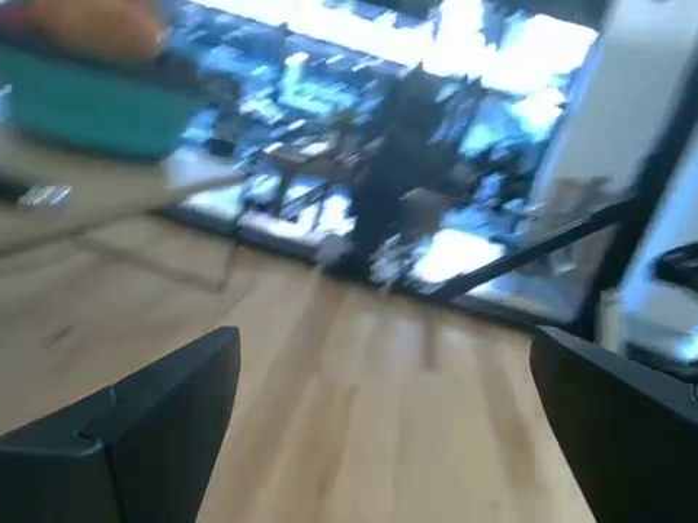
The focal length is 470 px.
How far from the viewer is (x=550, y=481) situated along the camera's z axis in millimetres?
392

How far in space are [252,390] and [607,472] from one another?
35.0cm

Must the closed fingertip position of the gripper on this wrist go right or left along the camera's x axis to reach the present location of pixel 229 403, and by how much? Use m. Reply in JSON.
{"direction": "left", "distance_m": 0.036}

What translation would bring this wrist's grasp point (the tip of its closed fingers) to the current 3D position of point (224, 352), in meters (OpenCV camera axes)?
(-0.035, -0.002, -0.016)

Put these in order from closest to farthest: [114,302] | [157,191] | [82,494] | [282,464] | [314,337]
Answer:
[82,494]
[282,464]
[157,191]
[114,302]
[314,337]

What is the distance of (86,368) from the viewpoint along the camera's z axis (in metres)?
0.367

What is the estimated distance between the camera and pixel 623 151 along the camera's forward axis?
9.432ft

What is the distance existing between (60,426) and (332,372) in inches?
16.18

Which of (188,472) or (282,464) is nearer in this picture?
(188,472)

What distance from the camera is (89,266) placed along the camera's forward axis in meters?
0.531

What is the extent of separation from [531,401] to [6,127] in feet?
1.893

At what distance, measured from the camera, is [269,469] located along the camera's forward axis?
321mm

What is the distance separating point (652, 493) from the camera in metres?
0.070

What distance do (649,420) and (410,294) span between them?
2.168ft

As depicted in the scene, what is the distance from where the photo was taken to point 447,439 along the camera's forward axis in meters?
0.410

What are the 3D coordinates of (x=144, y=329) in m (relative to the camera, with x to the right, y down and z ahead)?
(-0.192, 0.063, 0.441)

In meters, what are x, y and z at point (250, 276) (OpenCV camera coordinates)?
(-0.132, 0.021, 0.635)

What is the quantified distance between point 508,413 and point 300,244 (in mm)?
414

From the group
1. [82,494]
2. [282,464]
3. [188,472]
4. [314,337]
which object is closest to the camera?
[82,494]

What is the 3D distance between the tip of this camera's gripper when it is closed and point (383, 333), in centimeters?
47.6

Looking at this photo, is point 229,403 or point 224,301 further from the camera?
point 224,301

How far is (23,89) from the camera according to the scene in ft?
1.153

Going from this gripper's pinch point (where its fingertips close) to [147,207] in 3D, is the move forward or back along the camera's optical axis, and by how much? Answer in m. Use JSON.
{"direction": "forward", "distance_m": 0.231}

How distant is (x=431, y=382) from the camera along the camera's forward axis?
0.497 metres

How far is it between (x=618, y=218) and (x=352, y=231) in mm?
378

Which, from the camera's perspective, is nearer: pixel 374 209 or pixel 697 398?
pixel 697 398

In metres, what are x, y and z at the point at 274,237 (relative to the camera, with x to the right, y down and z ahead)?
(-0.121, -0.039, 0.764)
